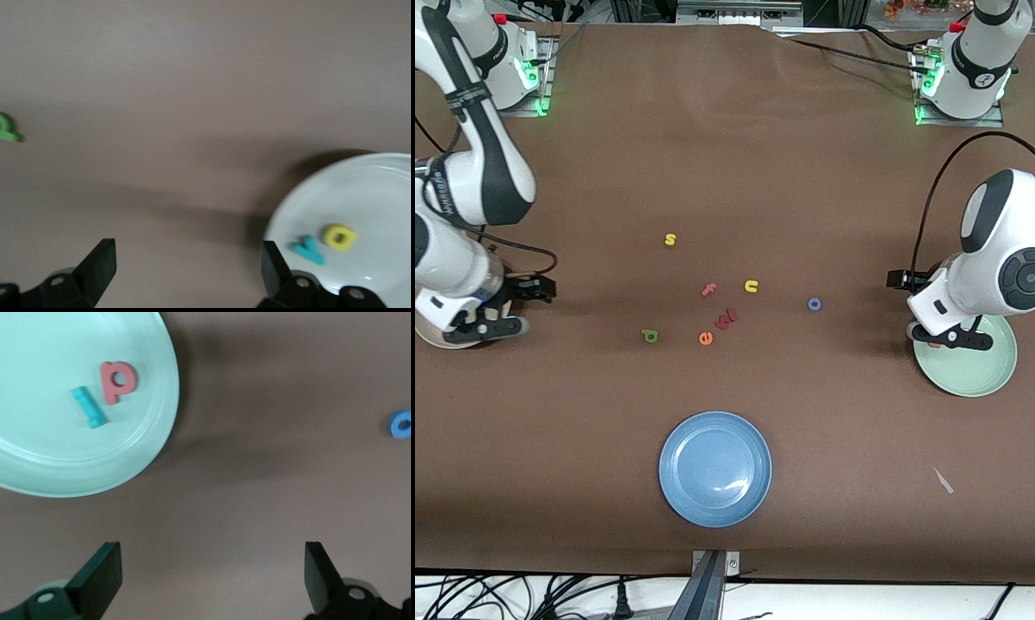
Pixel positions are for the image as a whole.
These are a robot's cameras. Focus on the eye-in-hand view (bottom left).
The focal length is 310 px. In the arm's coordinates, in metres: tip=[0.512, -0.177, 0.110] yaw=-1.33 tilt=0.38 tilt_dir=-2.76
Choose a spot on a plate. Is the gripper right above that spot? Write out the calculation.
Plate: at (22, 467)
Where the gripper would land: (213, 443)
Error right in the image ≈ -0.154 m
Error up in the image ≈ -0.006 m
Image right, in the arm's axes = (cos(yaw), sin(yaw)) = (cos(-1.33), sin(-1.33)) = (0.238, -0.971)
Image up, in the arm's axes = (-sin(yaw), cos(yaw)) = (0.971, 0.238)
Move = error right × image right + error up × image up = -0.154 × (0.238, -0.971) + (-0.006) × (0.971, 0.238) = (-0.042, 0.148) m
New position = tip + move = (0.512, -0.177) + (-0.042, 0.148) = (0.470, -0.029) m
Distance to move = √((-0.042)² + 0.148²) = 0.154 m
Lined up (within 0.02 m)? 0.154 ≥ 0.02, so no
